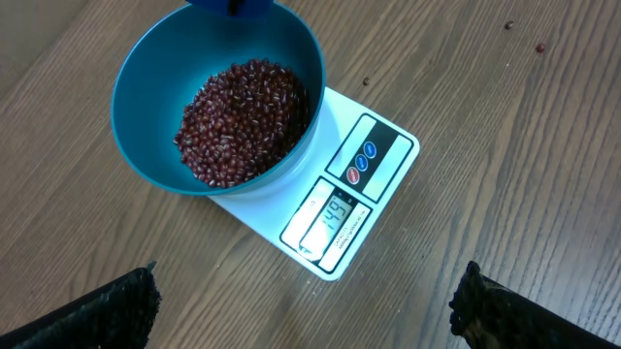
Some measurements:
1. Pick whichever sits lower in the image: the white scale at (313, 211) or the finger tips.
the finger tips
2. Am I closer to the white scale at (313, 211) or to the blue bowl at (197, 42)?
white scale
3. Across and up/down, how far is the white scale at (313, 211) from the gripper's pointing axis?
right 0.002 m and down 0.079 m
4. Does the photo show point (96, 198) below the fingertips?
no
